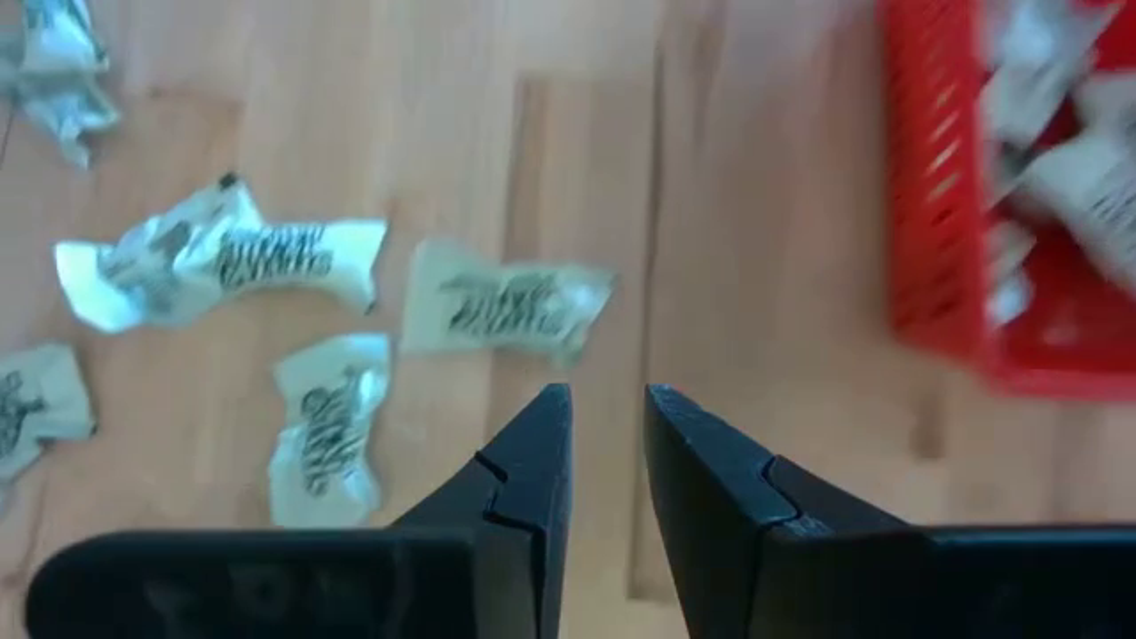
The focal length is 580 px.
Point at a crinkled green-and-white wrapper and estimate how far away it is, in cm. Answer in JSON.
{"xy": [203, 254], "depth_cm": 16.3}
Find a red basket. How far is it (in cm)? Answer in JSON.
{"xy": [1058, 354], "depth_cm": 15.8}
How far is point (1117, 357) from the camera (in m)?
0.156
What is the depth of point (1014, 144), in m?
0.149
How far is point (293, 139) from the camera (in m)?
0.182
